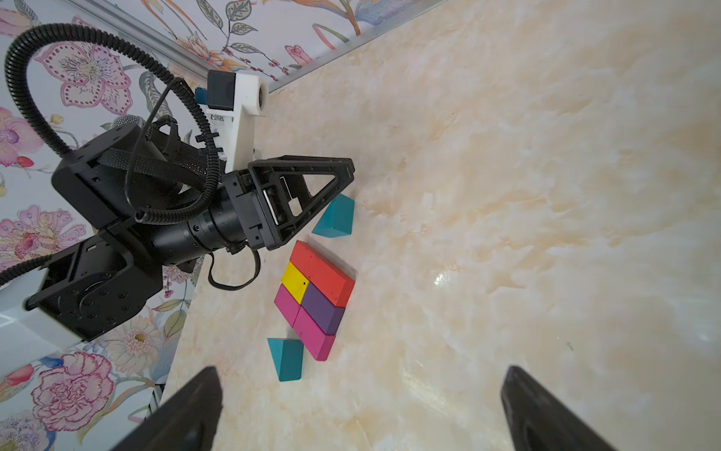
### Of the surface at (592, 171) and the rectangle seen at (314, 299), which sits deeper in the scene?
From the camera's viewpoint, the farther of the surface at (592, 171) and the rectangle seen at (314, 299) is the rectangle seen at (314, 299).

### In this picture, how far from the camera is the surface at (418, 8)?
From the viewpoint of this photo, the surface at (418, 8) is 39.0cm away.

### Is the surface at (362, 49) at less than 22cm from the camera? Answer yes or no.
no

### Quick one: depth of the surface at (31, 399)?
From the lens, the surface at (31, 399) is about 59.5cm away.

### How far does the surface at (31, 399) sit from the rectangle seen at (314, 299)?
In the real scene, the rectangle seen at (314, 299) and the surface at (31, 399) are separated by 69.9cm, point to point.

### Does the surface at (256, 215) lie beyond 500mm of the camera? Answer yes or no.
no

